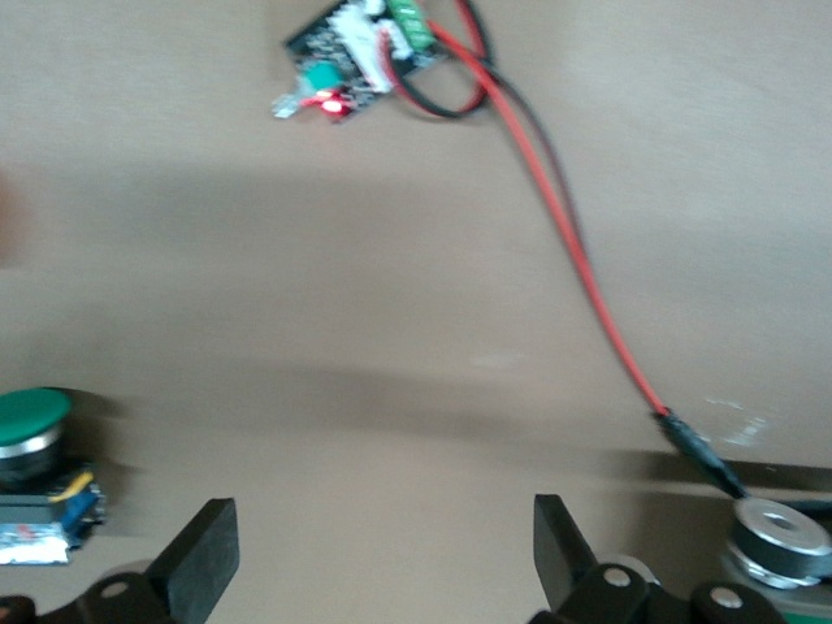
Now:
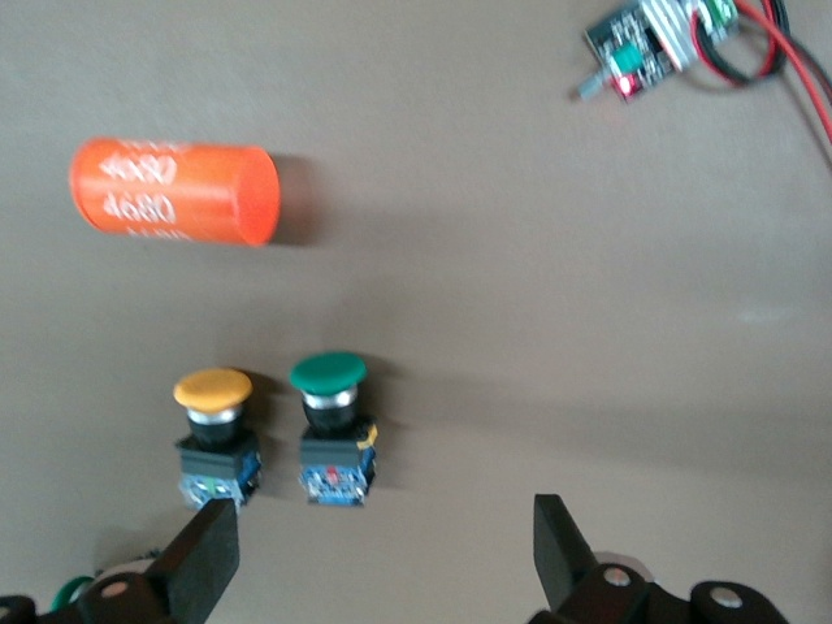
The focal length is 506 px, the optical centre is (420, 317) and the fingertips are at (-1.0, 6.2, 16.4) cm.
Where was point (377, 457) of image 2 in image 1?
[102, 503]
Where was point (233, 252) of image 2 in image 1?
out of view
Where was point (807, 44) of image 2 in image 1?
[518, 82]
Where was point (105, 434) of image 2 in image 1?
out of view
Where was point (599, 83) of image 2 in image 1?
[303, 101]
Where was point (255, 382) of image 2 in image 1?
out of view
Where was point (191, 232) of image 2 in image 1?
out of view
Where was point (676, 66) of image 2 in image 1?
[380, 91]
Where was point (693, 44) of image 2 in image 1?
[389, 71]
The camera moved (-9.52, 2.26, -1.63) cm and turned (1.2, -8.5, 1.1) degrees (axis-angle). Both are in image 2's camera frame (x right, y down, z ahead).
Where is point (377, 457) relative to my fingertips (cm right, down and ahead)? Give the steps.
In image 1: (102, 503)
Lens distortion: small
Corrected for the turn = (102, 503) rotated by (-1.2, 8.5, -1.1) degrees = (200, 506)
Shift in x = 200 − 377 = -177 px
Pixels from centre = 200 − 420 = -220 px
Depth = (focal length × move right − pixels from centre × move ahead) / shift = (506 × (-9.52) − (-220) × (-1.63)) / (-177) = (-4817.12 − 358.6) / (-177) = -5175.72 / (-177) = 29.2 cm
Right of the camera = (x − centre x) × depth / focal length = (377 − 420) × 29.2 / 506 = -2.5 cm
Down from the camera = (y − centre y) × depth / focal length = (457 − 317) × 29.2 / 506 = 8.1 cm
From the fingertips = (right, down, depth) − fingertips = (-2.5, 8.1, 29.2) − (-1.0, 6.2, 16.4) = (-1.5, 1.9, 12.8) cm
Would the fingertips close on that exact spot? no
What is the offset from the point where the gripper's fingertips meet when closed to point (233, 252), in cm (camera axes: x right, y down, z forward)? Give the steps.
In image 1: out of view, so can't triangulate
Depth ≈ 27.1 cm
Right of the camera = (x − centre x) × depth / focal length = (233 − 420) × 27.1 / 506 = -10.0 cm
Down from the camera = (y − centre y) × depth / focal length = (252 − 317) × 27.1 / 506 = -3.5 cm
From the fingertips = (right, down, depth) − fingertips = (-10.0, -3.5, 27.1) − (-1.0, 6.2, 16.4) = (-9.0, -9.7, 10.7) cm
Would the fingertips close on that exact spot? no
